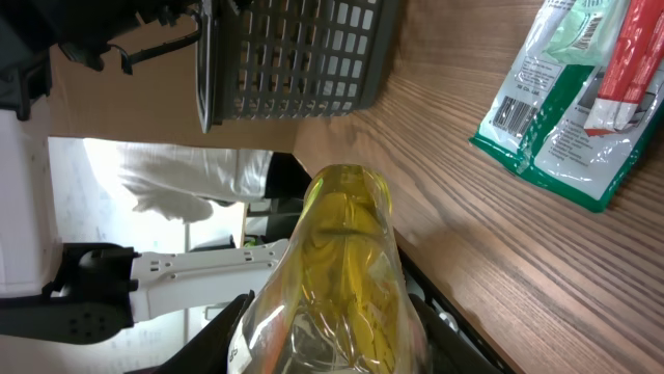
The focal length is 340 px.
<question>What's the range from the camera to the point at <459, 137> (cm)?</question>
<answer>~40.9 cm.</answer>
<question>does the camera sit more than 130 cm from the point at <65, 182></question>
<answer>Yes.</answer>
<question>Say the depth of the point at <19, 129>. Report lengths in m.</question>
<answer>~0.234 m.</answer>
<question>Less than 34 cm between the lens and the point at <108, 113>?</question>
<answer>No.</answer>
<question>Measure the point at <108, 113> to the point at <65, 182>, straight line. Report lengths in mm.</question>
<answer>~1683 mm.</answer>
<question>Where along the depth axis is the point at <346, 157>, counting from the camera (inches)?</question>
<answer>~26.8 in.</answer>
